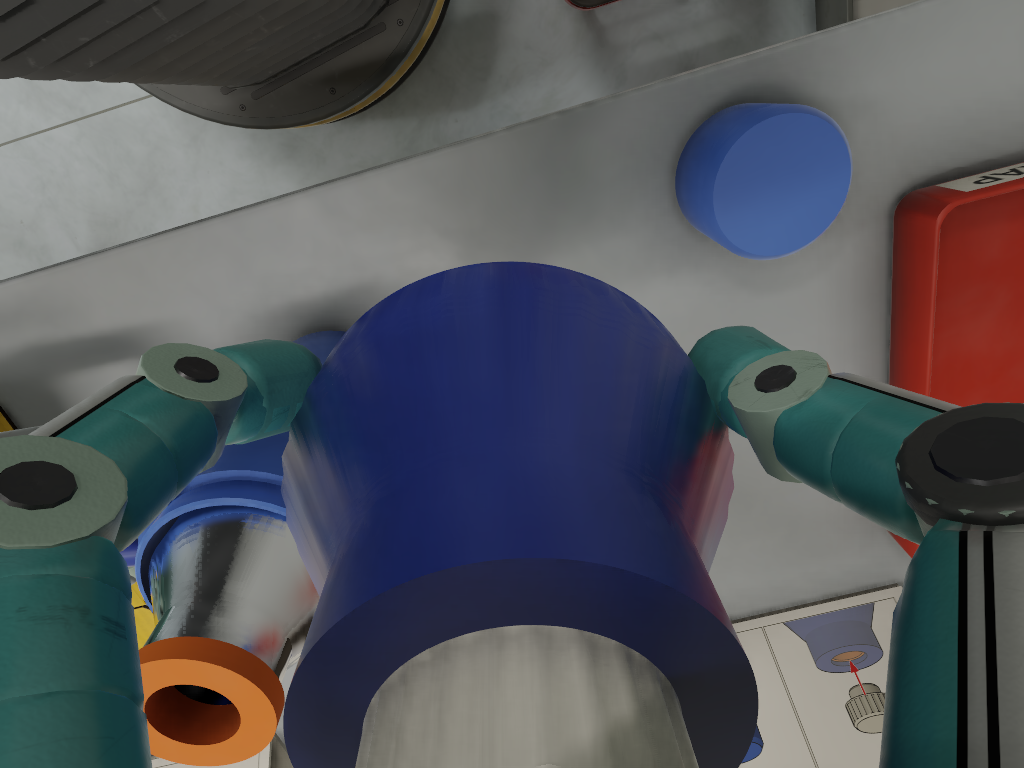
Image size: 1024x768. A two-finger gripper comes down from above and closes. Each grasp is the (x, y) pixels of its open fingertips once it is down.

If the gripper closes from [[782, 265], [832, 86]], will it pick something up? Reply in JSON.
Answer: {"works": true}

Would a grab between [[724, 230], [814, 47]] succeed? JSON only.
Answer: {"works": false, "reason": "finger_hits_object"}

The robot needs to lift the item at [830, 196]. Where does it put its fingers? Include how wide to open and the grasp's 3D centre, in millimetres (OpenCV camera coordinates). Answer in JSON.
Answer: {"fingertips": [[716, 262], [794, 84]], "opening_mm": 90, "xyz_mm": [124, -105, 304]}

